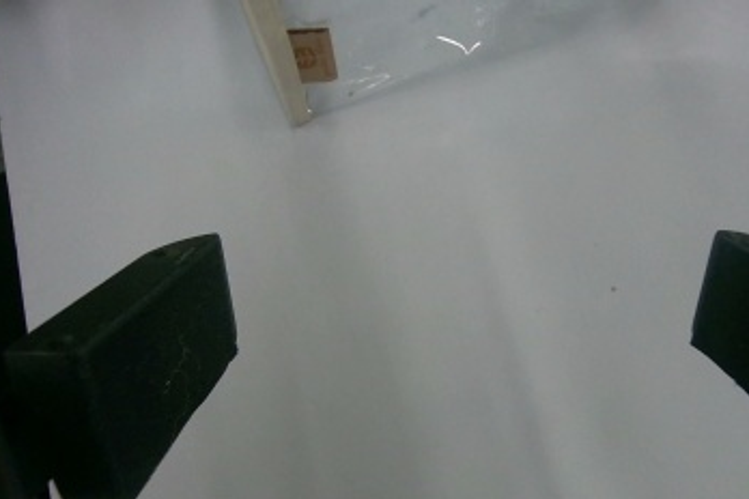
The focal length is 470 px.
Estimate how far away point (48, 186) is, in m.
0.254
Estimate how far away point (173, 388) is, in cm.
7.0
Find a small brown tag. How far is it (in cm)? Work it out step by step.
Position in the image: (311, 39)
Opposite edges: (295, 58), (333, 51)
Size in the image = √((333 − 295)² + (58 − 51)²) = 39 px
Physical size ≈ 1.7 cm
Distance from the camera = focal length × physical size ÷ size in the image = 470 × 1.7 ÷ 39 = 20.5 cm
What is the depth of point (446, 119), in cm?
24.5
